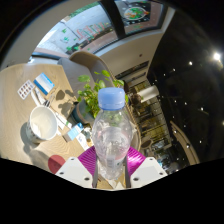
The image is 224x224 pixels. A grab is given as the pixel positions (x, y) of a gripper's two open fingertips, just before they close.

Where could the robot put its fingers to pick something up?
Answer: [[67, 126], [75, 138]]

